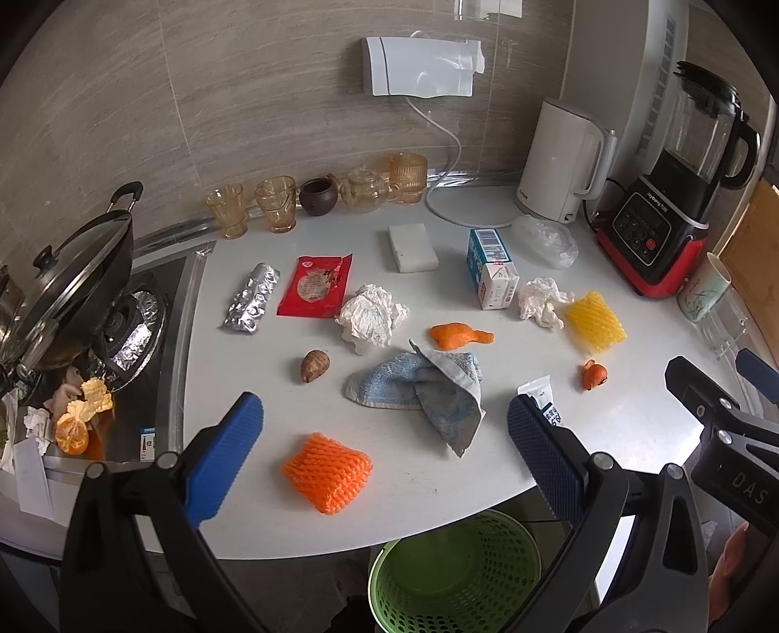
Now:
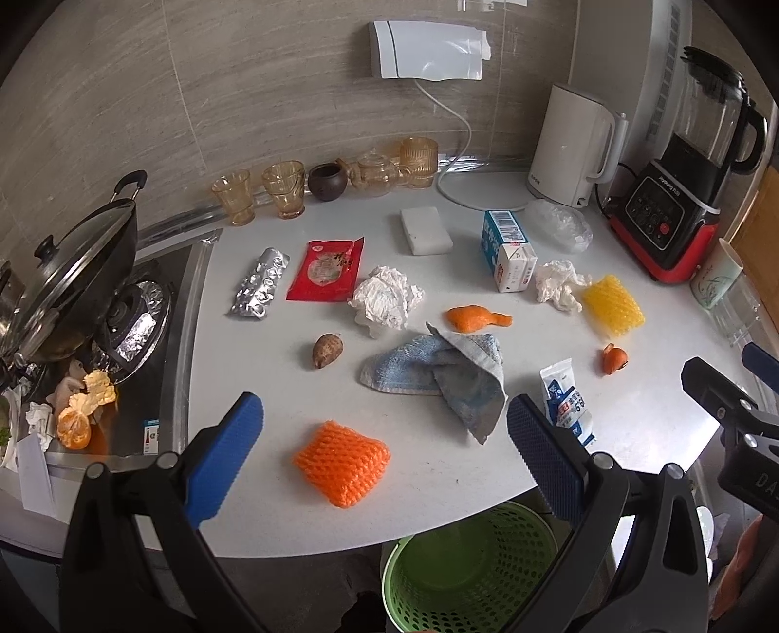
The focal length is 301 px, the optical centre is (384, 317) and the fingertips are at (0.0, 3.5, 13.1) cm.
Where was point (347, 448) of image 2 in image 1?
[332, 459]
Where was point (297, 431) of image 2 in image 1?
[285, 442]
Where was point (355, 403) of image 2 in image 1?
[340, 417]
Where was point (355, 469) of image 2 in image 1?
[339, 478]
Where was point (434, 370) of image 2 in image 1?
[415, 386]
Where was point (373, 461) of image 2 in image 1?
[356, 472]
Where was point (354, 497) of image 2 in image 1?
[338, 504]
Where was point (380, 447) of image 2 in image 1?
[363, 458]
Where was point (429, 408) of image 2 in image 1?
[410, 422]
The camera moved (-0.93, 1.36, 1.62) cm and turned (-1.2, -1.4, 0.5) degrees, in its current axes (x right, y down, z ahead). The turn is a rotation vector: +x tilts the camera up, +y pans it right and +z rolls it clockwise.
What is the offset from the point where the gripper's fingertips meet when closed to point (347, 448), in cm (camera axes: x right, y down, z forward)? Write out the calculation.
Match in image 1: (332, 459)
Lens distortion: small
Without the rotation = (332, 459) rotated by (1.2, 1.4, -0.5) degrees = (341, 451)
Shift in x = 341 − 347 = -6 px, too small to triangulate
Depth by eye ≈ 24.2 cm
Right of the camera ≈ -3.2 cm
Down from the camera ≈ 11.4 cm
From the fingertips = (right, down, depth) − fingertips = (-3.2, 11.4, 24.2) − (0.0, 3.5, 13.1) = (-3.2, 7.9, 11.1) cm
Would the fingertips close on that exact spot? no
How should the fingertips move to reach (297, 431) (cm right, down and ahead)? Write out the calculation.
Match in image 1: (285, 442)
Lens distortion: too large to triangulate
Depth by eye ≈ 28.6 cm
Right of the camera ≈ -9.0 cm
Down from the camera ≈ 11.8 cm
From the fingertips = (right, down, depth) − fingertips = (-9.0, 11.8, 28.6) − (0.0, 3.5, 13.1) = (-9.0, 8.3, 15.5) cm
Would the fingertips close on that exact spot? no
